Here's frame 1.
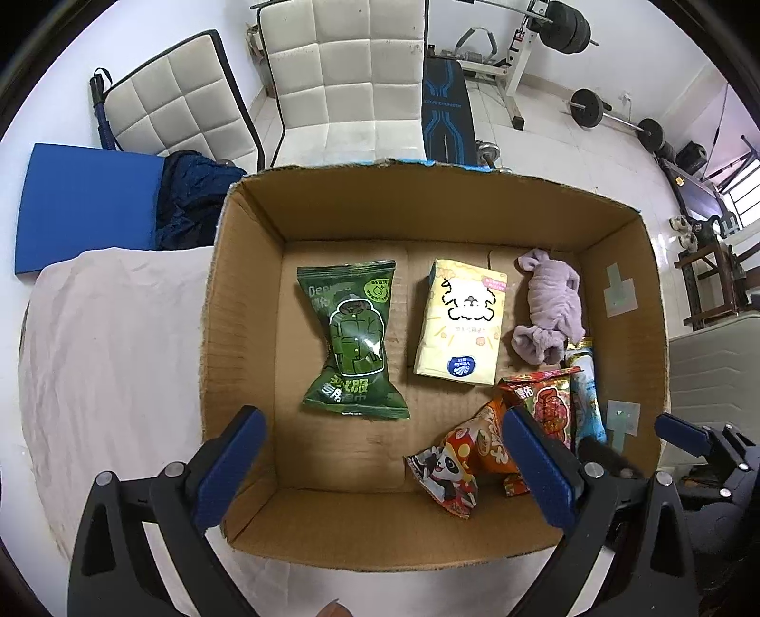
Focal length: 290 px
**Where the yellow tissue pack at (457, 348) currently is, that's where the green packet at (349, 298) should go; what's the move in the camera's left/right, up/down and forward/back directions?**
Right: 3.1 in, down: 1.4 in, back: 0.4 in

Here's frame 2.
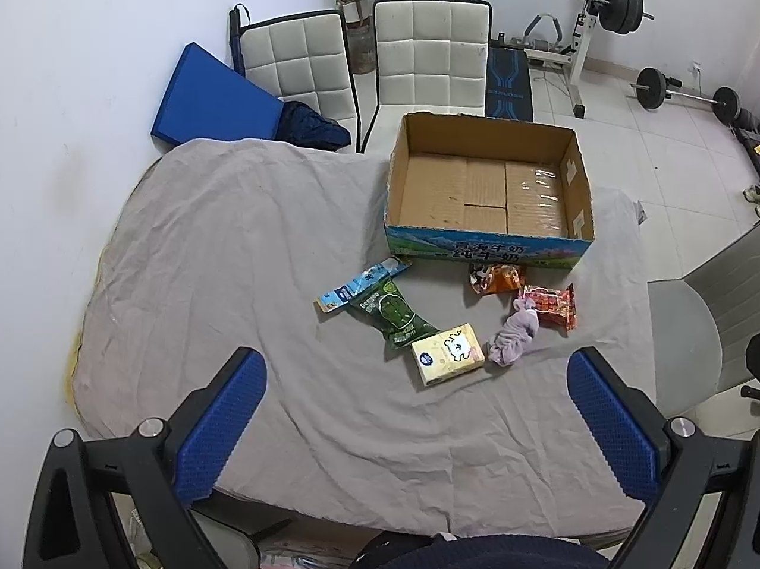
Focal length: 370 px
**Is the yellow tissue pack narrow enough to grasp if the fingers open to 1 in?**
No

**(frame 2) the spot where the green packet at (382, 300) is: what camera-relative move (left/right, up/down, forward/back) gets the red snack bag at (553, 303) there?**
Left: 10.4 in, up: 0.3 in, forward: 0.4 in

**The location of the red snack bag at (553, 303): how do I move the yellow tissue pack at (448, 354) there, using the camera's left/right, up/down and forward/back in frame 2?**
Right: 6.6 in, up: 2.4 in, forward: 1.6 in

